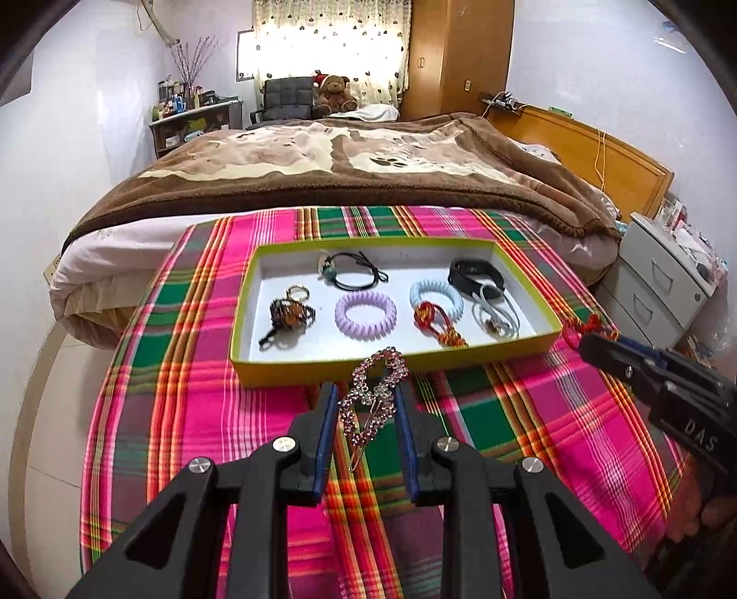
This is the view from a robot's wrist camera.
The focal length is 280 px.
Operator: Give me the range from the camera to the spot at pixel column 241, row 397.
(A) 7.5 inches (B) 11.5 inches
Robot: A
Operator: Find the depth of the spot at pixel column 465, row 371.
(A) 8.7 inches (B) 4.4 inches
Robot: A
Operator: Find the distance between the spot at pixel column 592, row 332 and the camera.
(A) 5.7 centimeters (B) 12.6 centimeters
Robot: B
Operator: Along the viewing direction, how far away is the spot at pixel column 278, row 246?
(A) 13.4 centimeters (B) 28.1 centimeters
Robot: B
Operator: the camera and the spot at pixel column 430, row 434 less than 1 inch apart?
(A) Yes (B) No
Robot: B
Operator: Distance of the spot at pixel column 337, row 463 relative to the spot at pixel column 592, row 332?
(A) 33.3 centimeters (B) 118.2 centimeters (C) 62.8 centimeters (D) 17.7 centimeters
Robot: D
